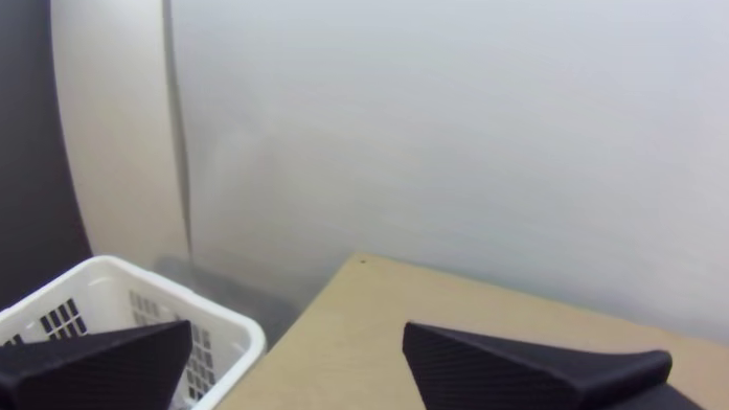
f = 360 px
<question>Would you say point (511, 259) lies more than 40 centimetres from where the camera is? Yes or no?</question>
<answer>Yes</answer>
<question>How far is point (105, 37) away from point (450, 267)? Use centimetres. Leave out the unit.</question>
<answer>90.4</answer>
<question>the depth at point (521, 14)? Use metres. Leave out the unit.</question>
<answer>0.405</answer>
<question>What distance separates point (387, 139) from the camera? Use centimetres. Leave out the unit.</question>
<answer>52.8</answer>
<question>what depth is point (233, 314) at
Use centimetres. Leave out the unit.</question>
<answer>43.8</answer>
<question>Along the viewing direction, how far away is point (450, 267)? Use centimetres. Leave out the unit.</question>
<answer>56.3</answer>
